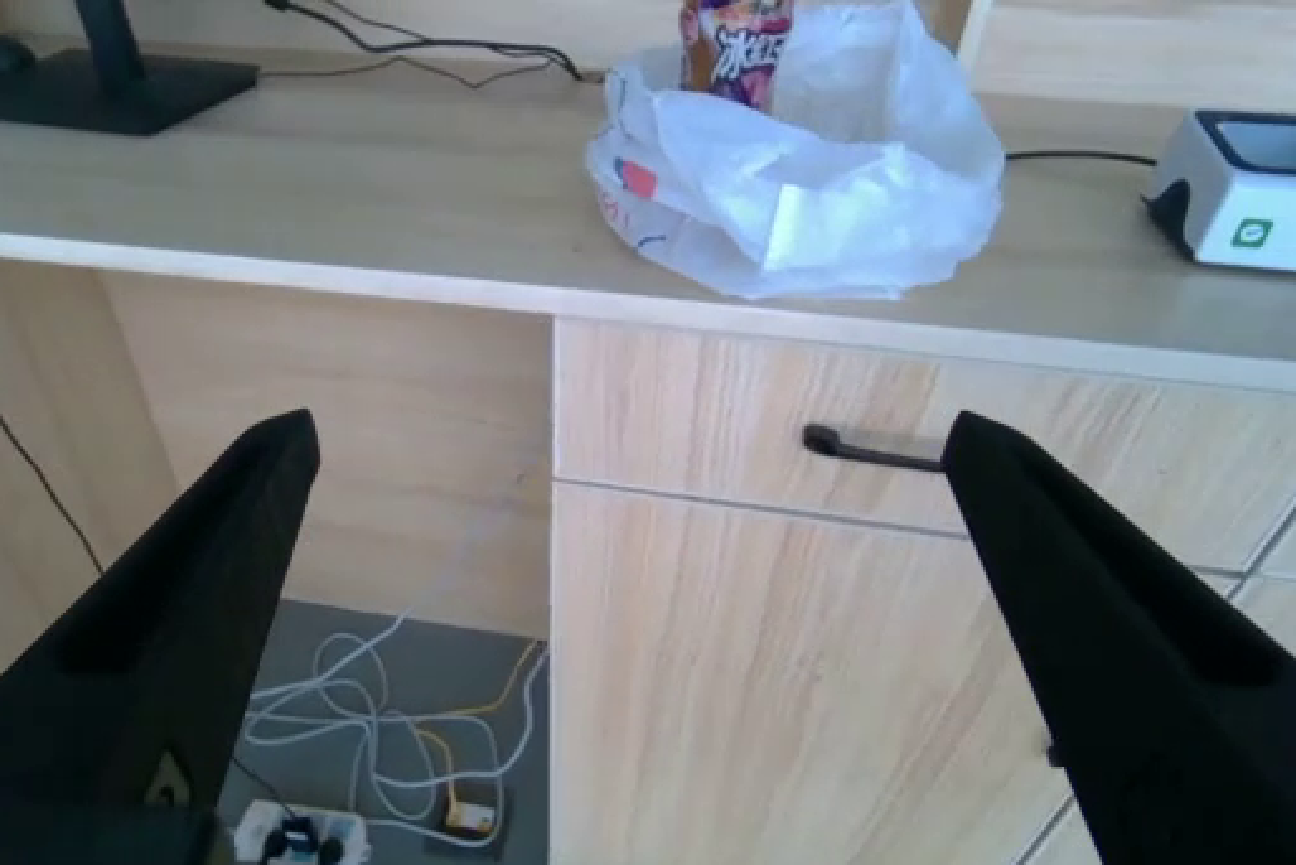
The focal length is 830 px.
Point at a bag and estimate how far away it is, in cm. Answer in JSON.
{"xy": [830, 165], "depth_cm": 40.3}
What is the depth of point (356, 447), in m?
1.214
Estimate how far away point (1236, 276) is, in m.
0.508
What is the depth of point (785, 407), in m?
0.511
